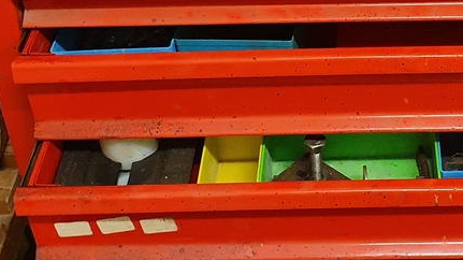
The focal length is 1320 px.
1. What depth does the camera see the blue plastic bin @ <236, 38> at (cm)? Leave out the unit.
124.0
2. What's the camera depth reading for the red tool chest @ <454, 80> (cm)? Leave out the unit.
117.7
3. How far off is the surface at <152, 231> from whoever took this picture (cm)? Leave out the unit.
121.0
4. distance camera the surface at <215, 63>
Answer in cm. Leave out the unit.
113.8
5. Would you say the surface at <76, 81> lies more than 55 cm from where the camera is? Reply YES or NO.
YES
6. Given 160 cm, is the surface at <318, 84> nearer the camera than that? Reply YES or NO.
YES
